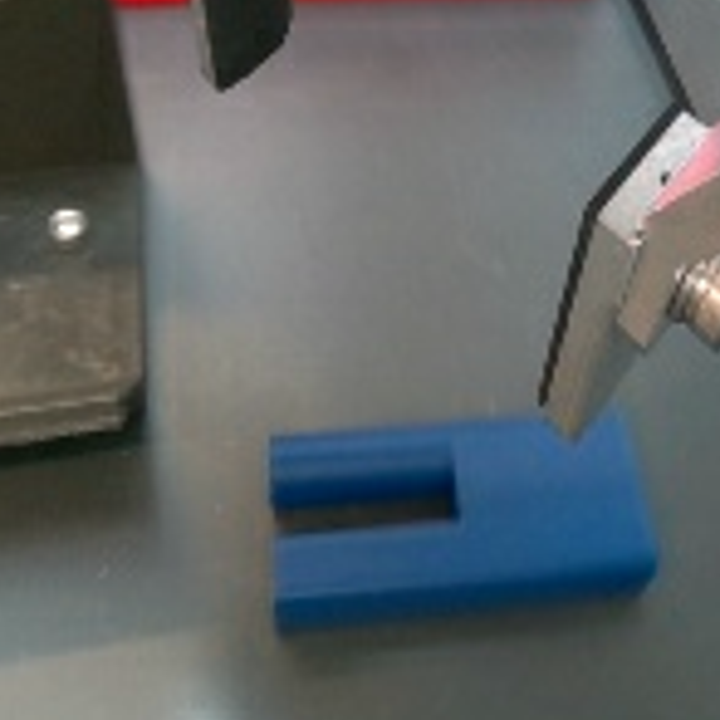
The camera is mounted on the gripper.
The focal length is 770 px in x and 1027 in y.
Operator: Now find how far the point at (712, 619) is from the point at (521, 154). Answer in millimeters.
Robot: That's roughly 140 millimeters.
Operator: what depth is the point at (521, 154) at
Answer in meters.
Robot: 0.285 meters or so.
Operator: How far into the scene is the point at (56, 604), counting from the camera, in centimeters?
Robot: Its depth is about 20.0 centimeters.
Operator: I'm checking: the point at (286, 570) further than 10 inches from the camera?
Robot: no
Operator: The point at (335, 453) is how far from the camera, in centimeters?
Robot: I'd estimate 20.8 centimeters.
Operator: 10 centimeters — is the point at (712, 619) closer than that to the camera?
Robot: no
